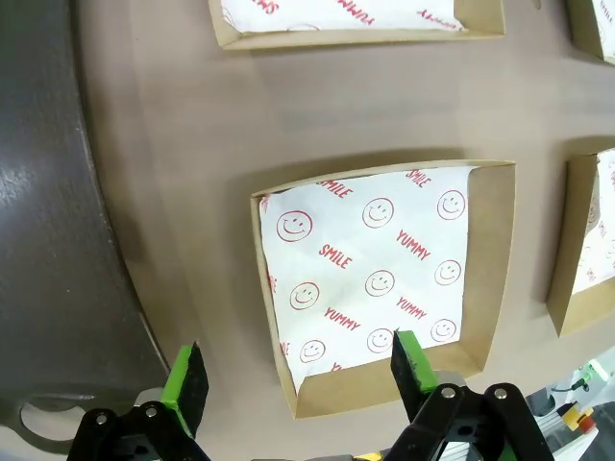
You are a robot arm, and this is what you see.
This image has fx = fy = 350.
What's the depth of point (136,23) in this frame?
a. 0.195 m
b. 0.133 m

b

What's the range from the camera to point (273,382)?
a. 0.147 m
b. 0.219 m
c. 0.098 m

b

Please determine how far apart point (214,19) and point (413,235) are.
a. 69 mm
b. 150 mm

b

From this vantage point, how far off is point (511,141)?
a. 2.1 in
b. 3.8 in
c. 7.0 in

c

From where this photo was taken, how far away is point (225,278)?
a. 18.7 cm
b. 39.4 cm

a

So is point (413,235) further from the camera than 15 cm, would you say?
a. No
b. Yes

b

